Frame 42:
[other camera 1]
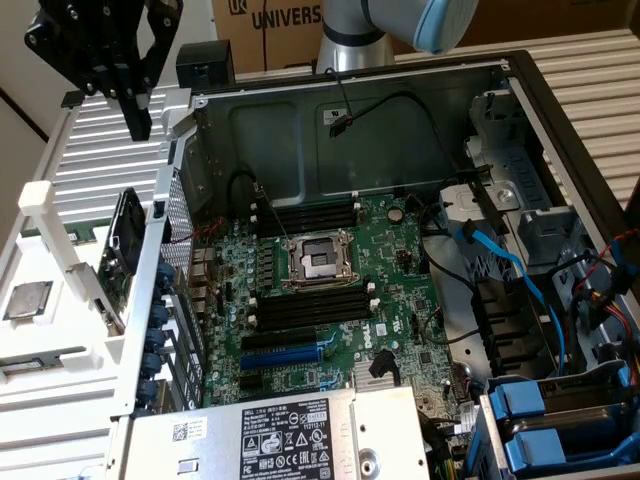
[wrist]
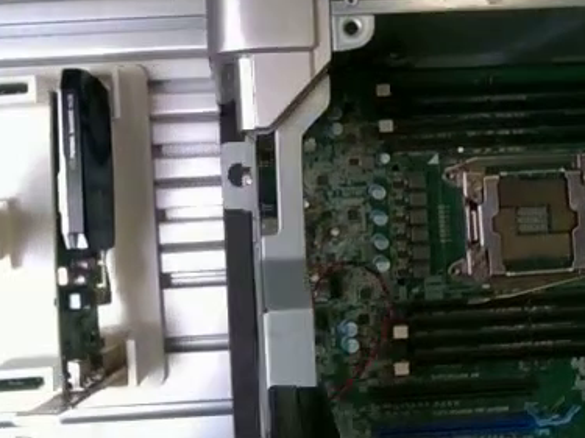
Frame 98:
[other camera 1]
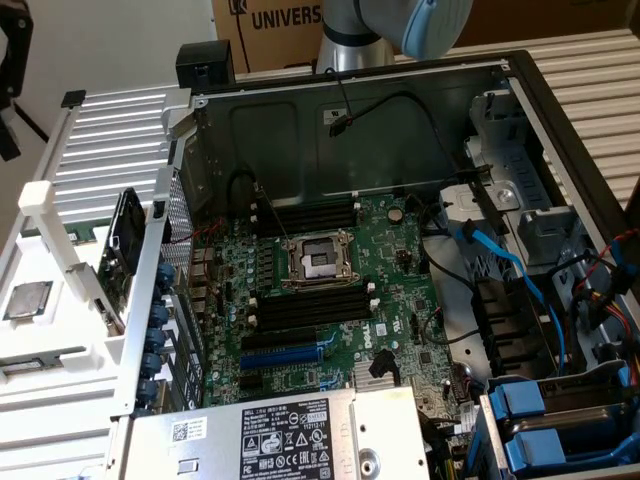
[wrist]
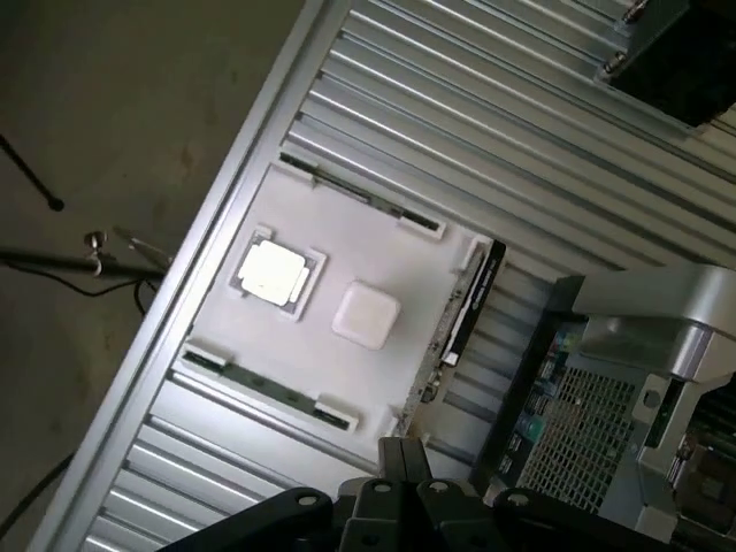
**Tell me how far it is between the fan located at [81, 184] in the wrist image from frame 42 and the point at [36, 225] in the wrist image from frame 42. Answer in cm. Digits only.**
8.7

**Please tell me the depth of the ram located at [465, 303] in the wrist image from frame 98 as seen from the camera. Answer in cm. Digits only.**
29.9

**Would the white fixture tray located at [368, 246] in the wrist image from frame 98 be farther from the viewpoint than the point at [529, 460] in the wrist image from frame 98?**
Yes

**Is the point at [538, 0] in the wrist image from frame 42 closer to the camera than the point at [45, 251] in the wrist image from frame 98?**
Yes

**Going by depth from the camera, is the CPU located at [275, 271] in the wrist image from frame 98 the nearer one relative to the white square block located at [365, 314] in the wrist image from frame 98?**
No

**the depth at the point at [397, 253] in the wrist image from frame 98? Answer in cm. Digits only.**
37.3

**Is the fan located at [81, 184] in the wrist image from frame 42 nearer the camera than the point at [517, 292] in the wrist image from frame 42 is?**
Yes

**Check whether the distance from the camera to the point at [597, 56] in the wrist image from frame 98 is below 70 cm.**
Yes

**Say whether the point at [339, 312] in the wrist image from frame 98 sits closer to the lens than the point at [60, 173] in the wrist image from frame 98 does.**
Yes

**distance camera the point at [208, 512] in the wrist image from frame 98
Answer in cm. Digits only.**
36.1

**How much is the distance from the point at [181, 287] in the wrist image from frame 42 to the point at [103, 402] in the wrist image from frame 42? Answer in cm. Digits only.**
8.4

